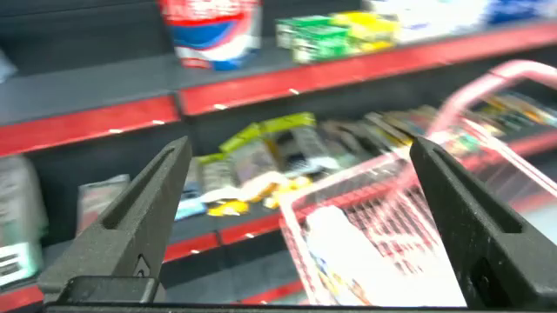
Would you say the pale packet at (349, 243) is behind the point at (198, 294), depth-wise, from the camera's view?
Answer: No.
How much distance separates the camera from the point at (319, 53)? No need to be exact.
Answer: 479 millimetres from the camera.
From the camera, how far is the point at (412, 28)? No need to be exact.
Answer: 512 millimetres or so.
The point at (509, 29) is how far from the camera? No need to be exact.
Answer: Close to 574 millimetres.
